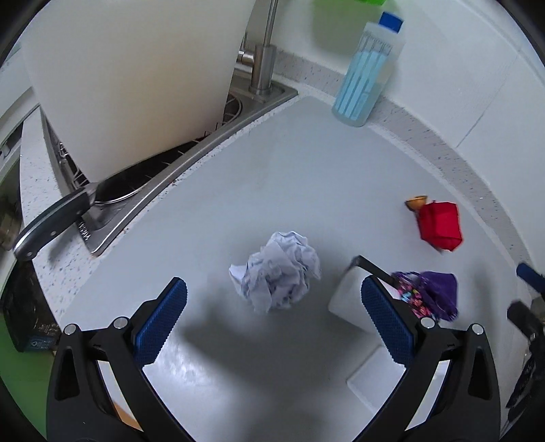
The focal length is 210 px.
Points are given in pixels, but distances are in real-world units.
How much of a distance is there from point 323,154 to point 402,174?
0.137m

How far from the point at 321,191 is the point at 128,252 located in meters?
0.210

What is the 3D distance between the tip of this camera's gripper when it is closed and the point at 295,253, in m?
0.023

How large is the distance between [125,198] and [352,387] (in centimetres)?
29.3

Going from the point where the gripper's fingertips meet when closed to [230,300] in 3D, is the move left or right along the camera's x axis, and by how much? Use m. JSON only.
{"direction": "left", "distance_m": 0.034}

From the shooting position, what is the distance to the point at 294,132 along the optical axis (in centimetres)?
27.2

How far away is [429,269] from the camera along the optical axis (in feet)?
0.661

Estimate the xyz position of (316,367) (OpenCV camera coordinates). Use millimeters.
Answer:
(37, 123, 140)

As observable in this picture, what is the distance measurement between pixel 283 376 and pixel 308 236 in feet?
0.427

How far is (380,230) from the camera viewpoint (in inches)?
8.52

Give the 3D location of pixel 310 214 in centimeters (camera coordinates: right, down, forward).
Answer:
(3.9, -0.7, 21.1)

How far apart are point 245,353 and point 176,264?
94 millimetres

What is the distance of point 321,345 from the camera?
0.150 m

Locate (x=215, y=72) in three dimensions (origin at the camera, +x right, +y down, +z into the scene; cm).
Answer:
(-7.2, -19.0, 21.2)

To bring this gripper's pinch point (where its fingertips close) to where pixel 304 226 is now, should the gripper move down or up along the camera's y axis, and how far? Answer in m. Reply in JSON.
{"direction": "up", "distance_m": 0.028}

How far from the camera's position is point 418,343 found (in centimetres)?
5.5

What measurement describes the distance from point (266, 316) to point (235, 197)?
0.117 metres

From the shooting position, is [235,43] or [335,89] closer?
[235,43]

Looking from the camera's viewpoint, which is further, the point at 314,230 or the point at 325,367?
the point at 314,230

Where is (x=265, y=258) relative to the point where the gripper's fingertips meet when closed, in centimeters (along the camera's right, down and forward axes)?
(-0.4, -1.0, 0.3)

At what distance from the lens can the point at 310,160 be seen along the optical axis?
250mm

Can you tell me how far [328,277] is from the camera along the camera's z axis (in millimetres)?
181

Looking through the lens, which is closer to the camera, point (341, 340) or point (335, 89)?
point (341, 340)

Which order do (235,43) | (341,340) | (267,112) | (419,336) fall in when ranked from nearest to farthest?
(419,336)
(341,340)
(235,43)
(267,112)

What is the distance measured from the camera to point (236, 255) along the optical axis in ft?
0.586

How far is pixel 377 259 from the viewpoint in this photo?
0.198 metres

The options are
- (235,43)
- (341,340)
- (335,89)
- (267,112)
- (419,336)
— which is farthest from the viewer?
(335,89)
